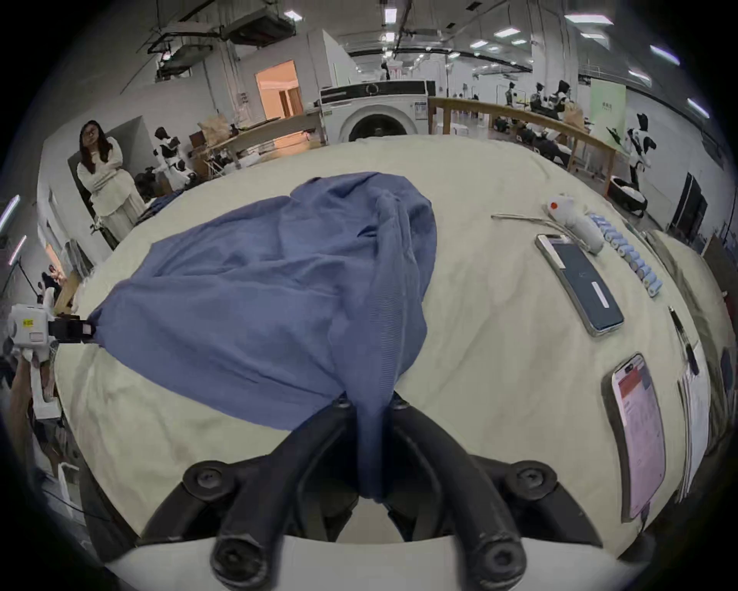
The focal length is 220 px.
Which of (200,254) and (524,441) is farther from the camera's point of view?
(200,254)

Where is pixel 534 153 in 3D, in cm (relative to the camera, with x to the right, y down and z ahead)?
(61.3, -52.6, 54.0)

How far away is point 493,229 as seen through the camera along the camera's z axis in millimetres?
241

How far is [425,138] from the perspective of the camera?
2.097ft

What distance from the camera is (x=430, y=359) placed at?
0.15 meters

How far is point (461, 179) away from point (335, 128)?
1045mm

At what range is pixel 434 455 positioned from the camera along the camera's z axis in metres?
0.06

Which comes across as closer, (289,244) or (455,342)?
(455,342)

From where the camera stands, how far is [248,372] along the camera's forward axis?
0.14 meters

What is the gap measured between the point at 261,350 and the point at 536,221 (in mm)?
374

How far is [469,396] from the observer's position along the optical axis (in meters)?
0.13

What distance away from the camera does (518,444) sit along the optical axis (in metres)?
0.10

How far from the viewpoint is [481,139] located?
629 mm

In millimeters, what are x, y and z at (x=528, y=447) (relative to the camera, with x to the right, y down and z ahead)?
(108, 102, 97)

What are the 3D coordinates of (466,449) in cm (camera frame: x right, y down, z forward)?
(6.2, 9.8, 10.7)

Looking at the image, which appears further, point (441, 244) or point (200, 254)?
point (200, 254)

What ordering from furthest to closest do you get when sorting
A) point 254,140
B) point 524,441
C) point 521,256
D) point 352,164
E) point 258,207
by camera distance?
point 254,140
point 352,164
point 258,207
point 521,256
point 524,441

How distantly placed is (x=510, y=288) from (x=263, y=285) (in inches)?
9.06

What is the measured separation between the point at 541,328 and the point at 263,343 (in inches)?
9.02

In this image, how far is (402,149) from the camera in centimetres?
53.3

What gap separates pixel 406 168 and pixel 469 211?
0.21m

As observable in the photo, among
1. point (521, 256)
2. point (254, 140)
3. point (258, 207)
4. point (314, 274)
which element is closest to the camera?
point (314, 274)

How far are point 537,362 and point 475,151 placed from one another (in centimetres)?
62.2
